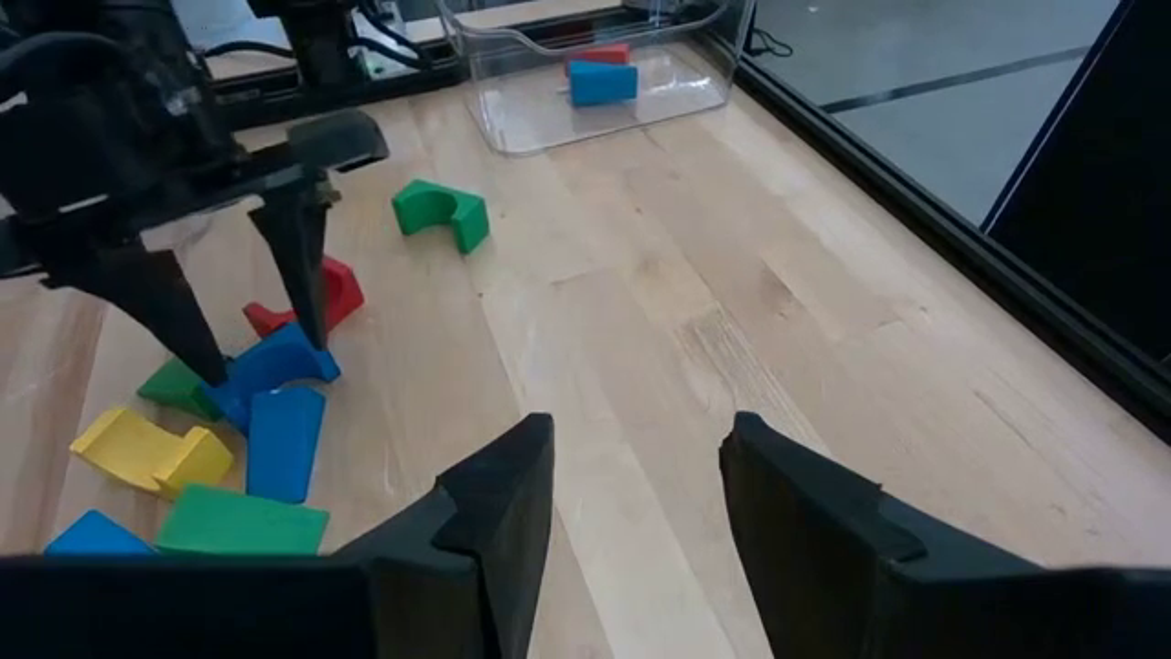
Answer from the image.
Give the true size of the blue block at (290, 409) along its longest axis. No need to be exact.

Approx. 55 millimetres

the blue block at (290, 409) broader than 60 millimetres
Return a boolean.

False

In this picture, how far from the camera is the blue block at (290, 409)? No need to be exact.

Approx. 307 millimetres

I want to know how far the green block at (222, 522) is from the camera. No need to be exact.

Approx. 267 millimetres

